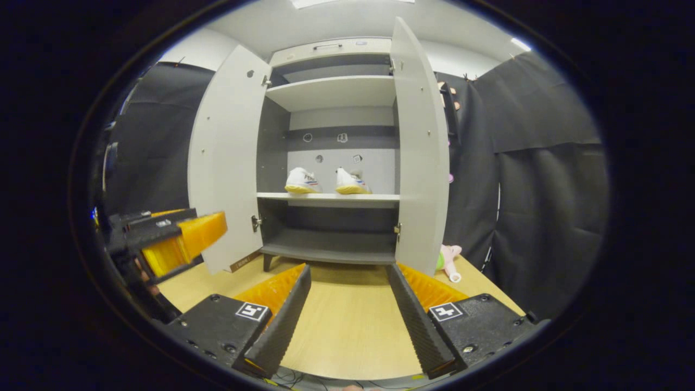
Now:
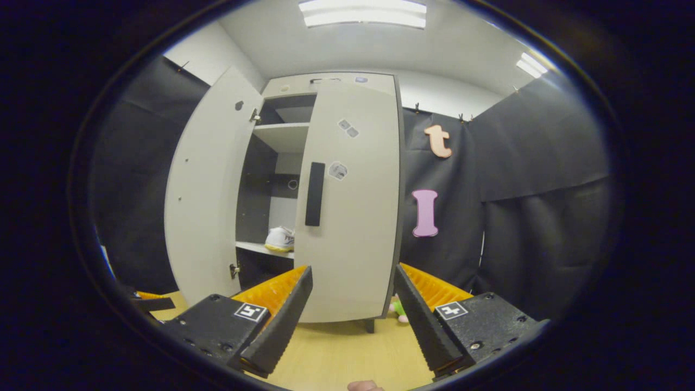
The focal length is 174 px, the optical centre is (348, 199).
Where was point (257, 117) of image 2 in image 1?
[268, 82]
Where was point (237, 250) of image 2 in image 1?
[258, 200]
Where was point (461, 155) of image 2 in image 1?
[470, 109]
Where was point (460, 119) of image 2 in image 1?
[465, 78]
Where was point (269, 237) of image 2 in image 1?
[289, 177]
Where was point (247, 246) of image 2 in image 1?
[268, 195]
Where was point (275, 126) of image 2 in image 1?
[287, 86]
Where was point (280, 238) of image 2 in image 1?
[300, 177]
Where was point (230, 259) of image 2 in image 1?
[252, 210]
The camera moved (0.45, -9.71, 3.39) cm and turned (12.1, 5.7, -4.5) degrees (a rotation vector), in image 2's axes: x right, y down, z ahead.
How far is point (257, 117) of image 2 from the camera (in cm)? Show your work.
Same point in image 1: (268, 82)
Lens distortion: too large to triangulate
Depth by eye ~ 48.7 cm
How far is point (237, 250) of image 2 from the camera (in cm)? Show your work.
Same point in image 1: (258, 200)
Lens distortion: too large to triangulate
Depth by eye ~ 47.2 cm
